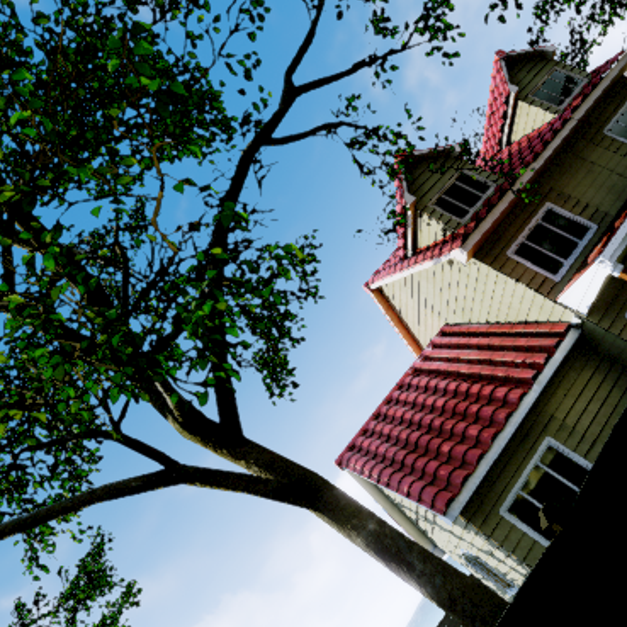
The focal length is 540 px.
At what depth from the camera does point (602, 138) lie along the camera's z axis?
45.9ft

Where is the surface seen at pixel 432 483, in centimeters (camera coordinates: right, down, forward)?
(257, 363, 1120)

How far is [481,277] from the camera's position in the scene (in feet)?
43.0

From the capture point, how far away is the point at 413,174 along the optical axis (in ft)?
47.2

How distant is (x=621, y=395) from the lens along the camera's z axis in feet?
37.0

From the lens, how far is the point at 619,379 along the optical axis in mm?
11485

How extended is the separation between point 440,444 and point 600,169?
8.31 metres

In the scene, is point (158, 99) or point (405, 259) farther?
point (405, 259)

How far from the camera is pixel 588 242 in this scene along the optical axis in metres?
12.4

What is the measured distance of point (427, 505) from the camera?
10764 millimetres

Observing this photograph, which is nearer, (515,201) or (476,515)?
(476,515)

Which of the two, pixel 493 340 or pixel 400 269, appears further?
pixel 400 269

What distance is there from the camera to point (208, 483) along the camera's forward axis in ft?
28.5

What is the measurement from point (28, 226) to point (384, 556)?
830 centimetres

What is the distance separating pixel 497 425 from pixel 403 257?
6176 millimetres

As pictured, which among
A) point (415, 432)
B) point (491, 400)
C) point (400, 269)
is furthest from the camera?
point (400, 269)

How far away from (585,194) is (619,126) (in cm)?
281

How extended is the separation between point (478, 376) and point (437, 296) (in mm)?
3149

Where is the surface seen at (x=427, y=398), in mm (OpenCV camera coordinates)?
(2992, 2222, 13688)

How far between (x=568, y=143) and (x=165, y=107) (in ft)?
43.2

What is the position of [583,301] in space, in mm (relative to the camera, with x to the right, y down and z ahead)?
(5881, -236, 11160)

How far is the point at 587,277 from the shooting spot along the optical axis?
10.5 m

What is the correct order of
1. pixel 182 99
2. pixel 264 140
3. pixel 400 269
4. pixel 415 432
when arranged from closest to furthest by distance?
pixel 182 99 → pixel 264 140 → pixel 415 432 → pixel 400 269
